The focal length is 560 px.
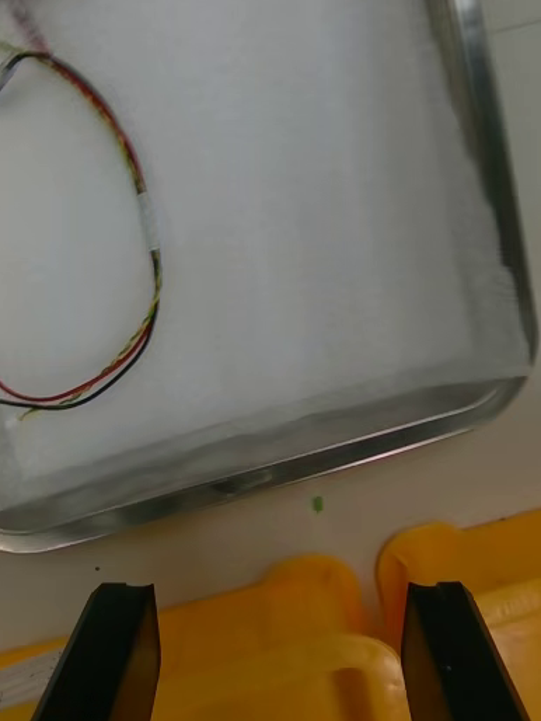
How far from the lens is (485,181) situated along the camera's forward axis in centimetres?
21.3

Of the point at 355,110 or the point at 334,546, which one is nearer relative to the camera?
the point at 355,110

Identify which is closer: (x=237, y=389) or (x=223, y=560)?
(x=237, y=389)

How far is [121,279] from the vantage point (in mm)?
237

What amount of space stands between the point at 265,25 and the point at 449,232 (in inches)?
4.60

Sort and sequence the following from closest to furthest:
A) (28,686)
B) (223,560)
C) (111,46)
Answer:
1. (111,46)
2. (28,686)
3. (223,560)

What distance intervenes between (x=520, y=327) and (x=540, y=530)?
0.356 feet

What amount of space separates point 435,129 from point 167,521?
217 millimetres

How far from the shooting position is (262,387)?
253 mm

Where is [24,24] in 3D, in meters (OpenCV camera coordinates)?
(-0.097, -0.132, 0.211)

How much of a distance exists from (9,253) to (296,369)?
0.435 ft

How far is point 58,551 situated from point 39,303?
12.0 cm

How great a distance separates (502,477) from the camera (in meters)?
0.278

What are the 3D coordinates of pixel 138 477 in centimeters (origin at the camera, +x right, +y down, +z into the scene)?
(-5.8, 5.1, 24.7)

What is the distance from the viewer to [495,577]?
0.237 m

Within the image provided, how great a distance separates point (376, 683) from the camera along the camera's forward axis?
0.219 metres

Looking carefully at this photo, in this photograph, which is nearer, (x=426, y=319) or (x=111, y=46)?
(x=111, y=46)

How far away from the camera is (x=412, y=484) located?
0.275 meters

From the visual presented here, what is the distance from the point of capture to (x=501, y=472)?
0.910ft

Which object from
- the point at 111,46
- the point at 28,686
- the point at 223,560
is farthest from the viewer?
the point at 223,560

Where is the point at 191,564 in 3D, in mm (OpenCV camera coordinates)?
(-39, 100, 277)

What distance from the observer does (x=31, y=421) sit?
0.249 metres

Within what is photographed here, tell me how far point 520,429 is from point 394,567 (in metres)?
0.092
